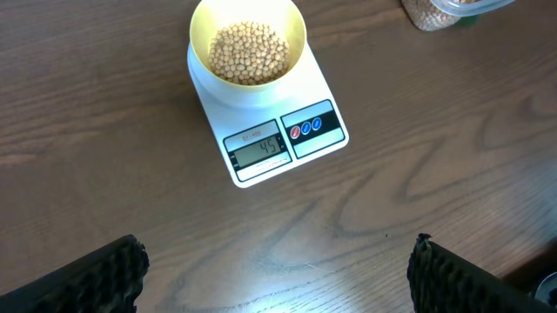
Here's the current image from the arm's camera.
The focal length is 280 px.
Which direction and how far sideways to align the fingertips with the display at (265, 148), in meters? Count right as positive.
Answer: -0.017
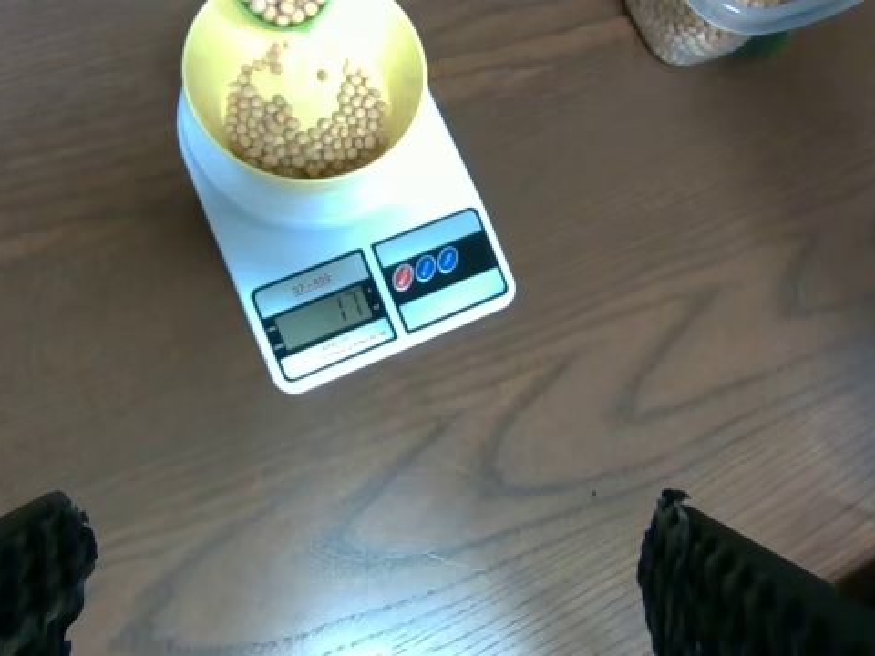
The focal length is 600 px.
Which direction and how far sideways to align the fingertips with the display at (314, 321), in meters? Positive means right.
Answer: -0.032
